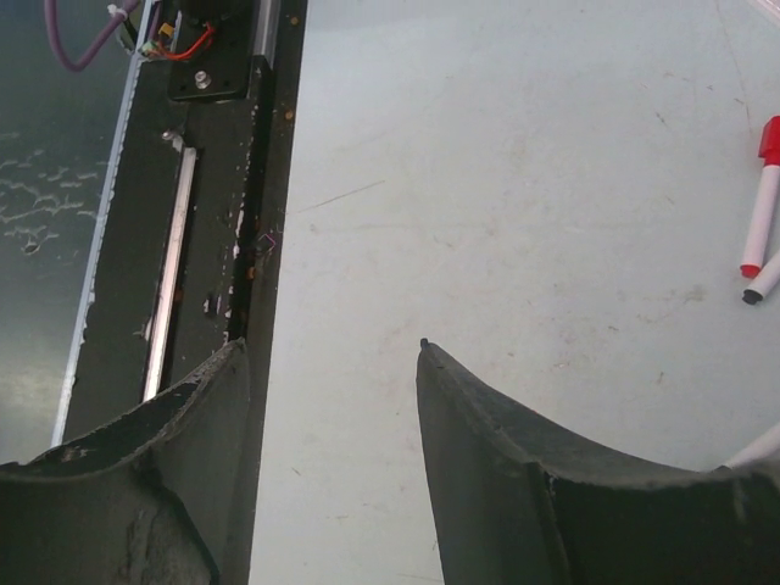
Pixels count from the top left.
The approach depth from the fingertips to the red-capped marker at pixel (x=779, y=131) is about 195 mm.
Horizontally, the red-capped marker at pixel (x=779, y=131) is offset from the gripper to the right.
